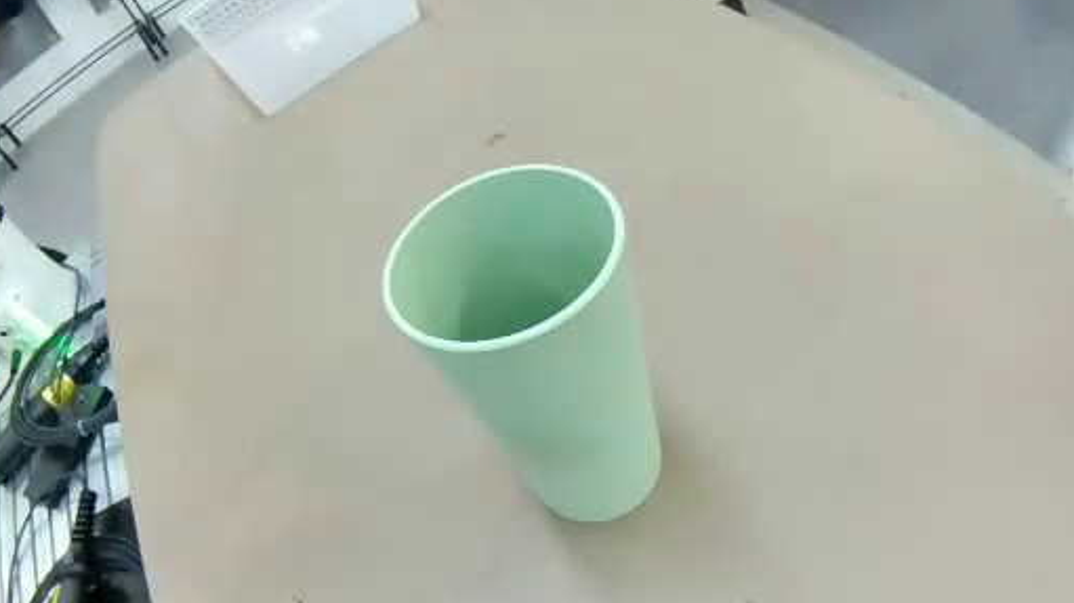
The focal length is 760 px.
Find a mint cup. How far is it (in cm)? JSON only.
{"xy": [507, 276], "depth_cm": 31.0}
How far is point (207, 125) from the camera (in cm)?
73.8
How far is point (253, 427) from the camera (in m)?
0.467
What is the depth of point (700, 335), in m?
0.401
